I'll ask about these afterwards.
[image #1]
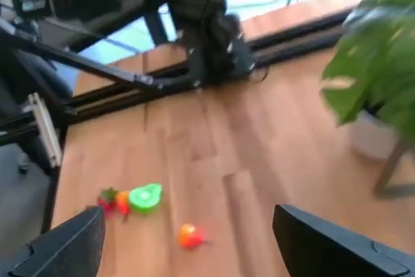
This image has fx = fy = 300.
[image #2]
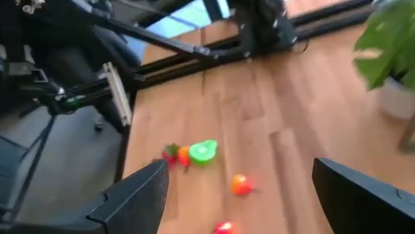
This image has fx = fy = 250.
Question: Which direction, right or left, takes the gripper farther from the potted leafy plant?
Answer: left

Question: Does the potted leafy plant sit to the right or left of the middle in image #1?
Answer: right

